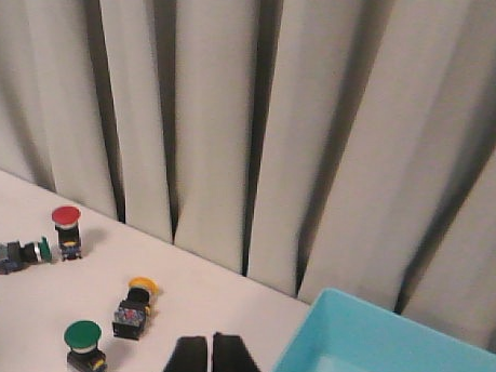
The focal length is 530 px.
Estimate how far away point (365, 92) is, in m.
0.497
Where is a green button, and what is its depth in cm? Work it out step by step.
Location: (82, 334)
Edge pixels: (66, 342), (98, 326)
Apparent size = √((98 - 66)² + (342 - 326)²) = 36 px
True size ≈ 3.8 cm
Distance from the camera = focal length × true size / apparent size = 530 × 3.8 / 36 = 55.9 cm
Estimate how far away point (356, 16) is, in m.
0.473
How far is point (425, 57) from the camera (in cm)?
43.8
